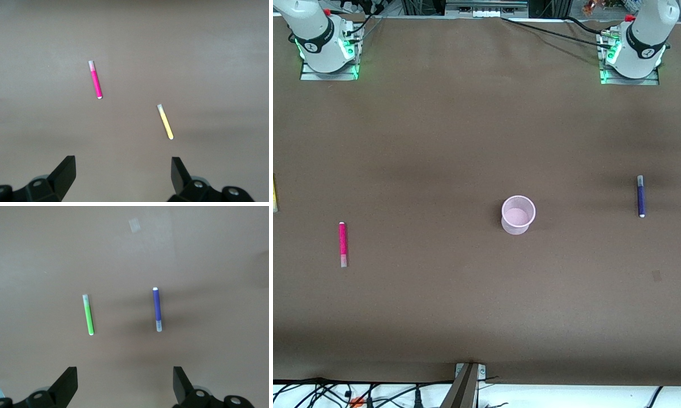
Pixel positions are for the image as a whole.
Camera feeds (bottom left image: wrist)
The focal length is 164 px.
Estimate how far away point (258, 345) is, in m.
0.47
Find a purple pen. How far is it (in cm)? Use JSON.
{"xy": [157, 309], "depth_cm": 47.1}
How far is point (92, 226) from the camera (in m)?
0.44
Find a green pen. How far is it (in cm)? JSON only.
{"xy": [88, 314], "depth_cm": 50.8}
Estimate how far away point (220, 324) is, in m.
0.47
